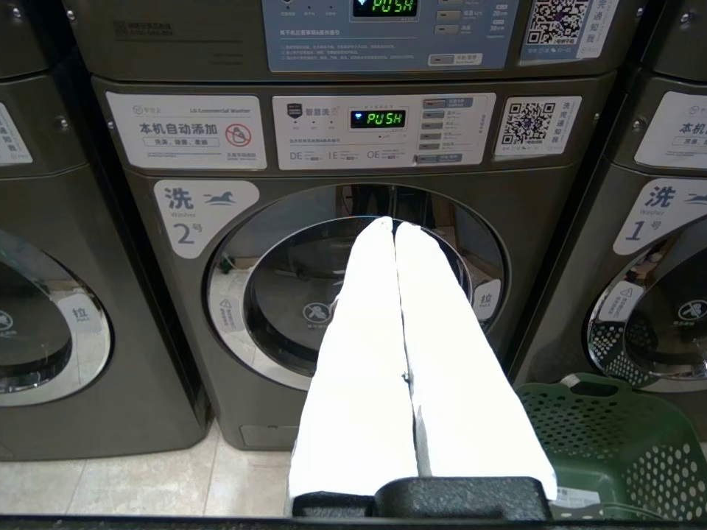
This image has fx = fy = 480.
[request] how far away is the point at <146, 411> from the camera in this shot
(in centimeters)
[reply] About 111.2 centimeters.
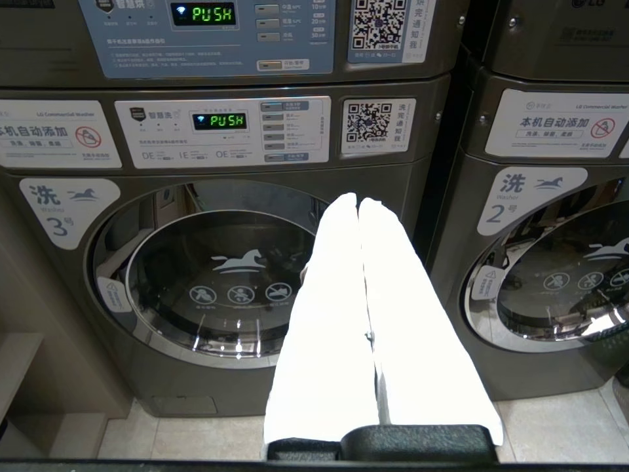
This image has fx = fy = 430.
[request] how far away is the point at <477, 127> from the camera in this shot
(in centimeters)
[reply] About 64.8 centimeters.
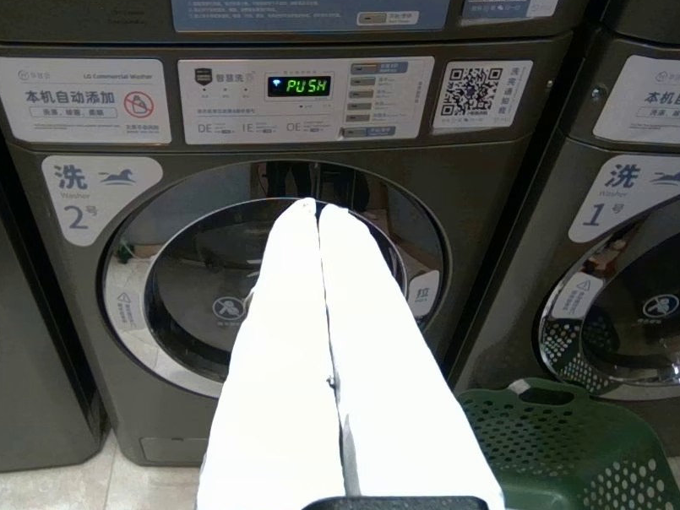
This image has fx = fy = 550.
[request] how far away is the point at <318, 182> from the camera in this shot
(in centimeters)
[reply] About 72.8 centimeters.
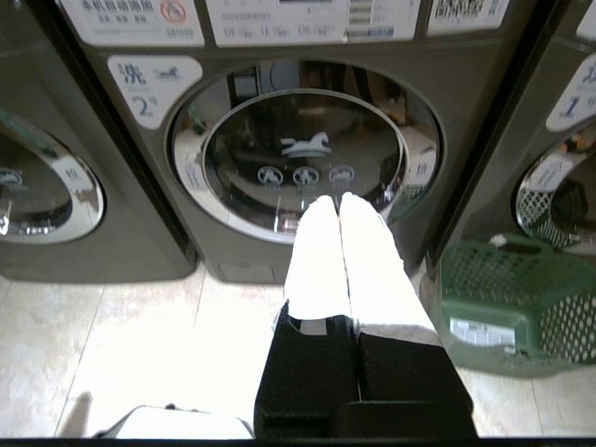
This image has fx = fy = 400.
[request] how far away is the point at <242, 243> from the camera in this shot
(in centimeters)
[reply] About 108.9 centimeters.
